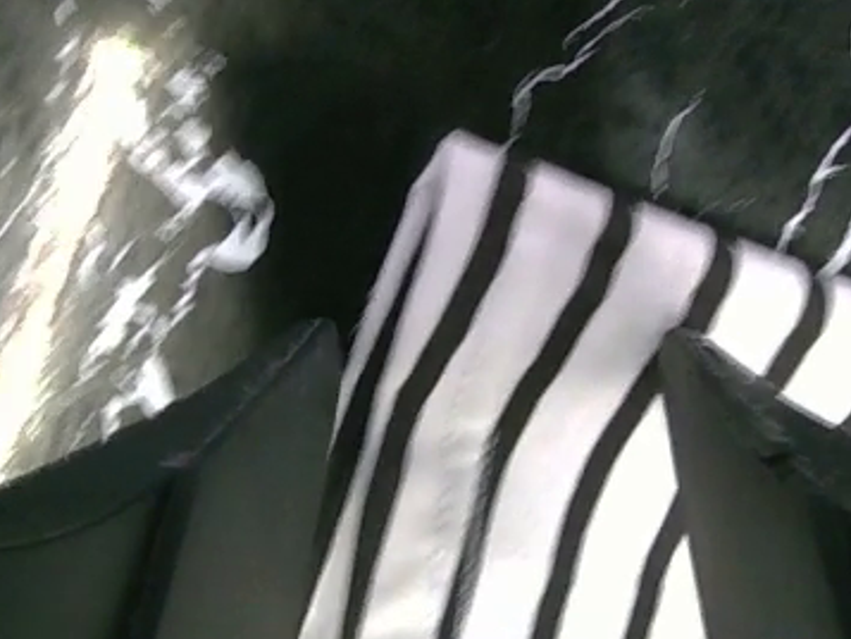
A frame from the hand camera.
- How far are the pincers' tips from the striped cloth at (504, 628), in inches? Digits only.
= 1.8
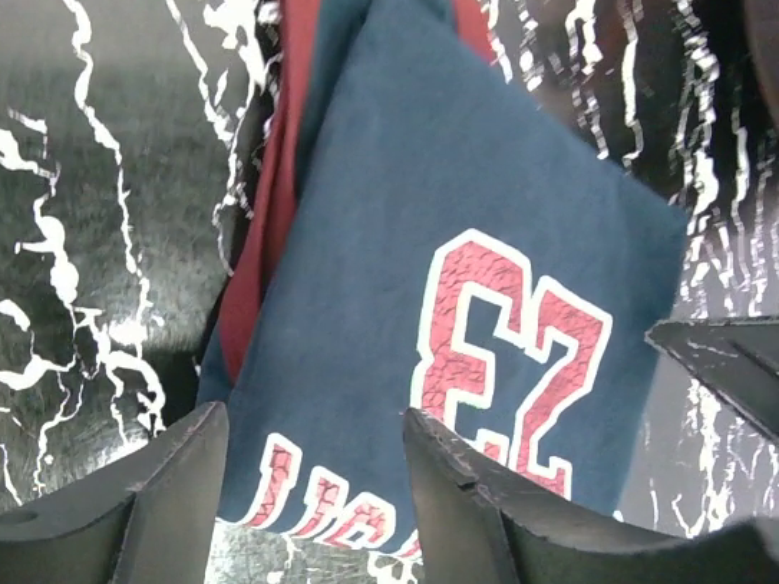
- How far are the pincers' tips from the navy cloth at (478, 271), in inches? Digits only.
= 5.0
